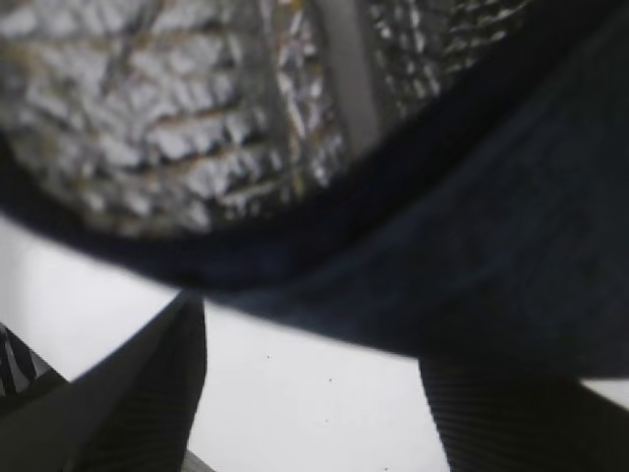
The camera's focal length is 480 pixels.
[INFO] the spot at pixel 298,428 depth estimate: 227 mm.
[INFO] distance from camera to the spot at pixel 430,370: 111 mm.
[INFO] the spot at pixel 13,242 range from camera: 336 mm.
